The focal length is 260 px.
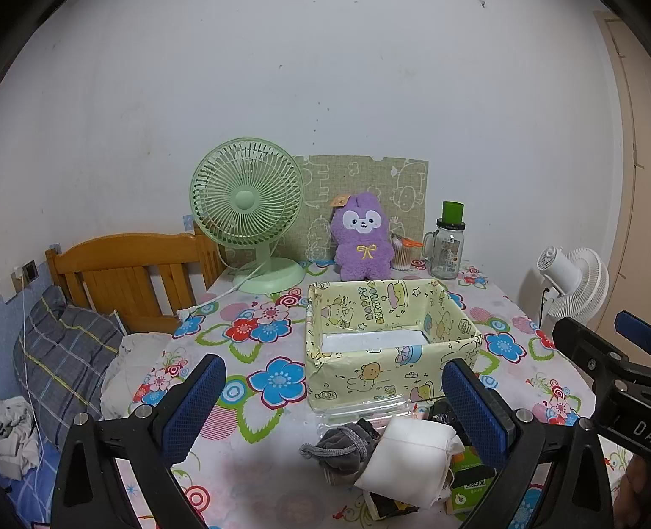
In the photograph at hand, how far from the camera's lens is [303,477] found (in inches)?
7.60

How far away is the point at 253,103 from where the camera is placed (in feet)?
1.842

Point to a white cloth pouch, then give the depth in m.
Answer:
[408,462], 0.165 m

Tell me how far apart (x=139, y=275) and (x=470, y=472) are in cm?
94.6

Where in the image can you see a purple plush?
[364,244]

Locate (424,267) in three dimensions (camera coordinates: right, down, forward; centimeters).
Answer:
(26.5, 0.6, 66.3)

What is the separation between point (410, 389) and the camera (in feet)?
0.848

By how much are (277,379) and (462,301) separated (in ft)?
1.326

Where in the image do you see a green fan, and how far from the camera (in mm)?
[249, 214], 448 mm

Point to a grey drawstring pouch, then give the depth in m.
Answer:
(343, 447), 0.191 m

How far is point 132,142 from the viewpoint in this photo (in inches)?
22.41

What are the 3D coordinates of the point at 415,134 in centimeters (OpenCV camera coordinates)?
(23.3, -34.4, 59.6)

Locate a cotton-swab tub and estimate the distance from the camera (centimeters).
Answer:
[402, 253], 63.2 centimeters

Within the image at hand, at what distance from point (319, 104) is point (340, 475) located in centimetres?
71.4

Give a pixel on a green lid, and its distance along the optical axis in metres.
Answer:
(452, 213), 0.543 metres

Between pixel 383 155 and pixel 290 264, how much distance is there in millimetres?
368

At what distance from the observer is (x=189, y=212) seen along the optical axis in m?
0.663

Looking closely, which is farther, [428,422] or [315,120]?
[315,120]

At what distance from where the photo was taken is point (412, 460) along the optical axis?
16.6 centimetres

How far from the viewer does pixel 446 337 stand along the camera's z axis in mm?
315

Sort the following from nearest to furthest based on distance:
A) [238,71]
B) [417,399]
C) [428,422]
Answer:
[428,422] → [417,399] → [238,71]

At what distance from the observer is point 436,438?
18.3cm

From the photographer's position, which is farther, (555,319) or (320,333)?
(555,319)
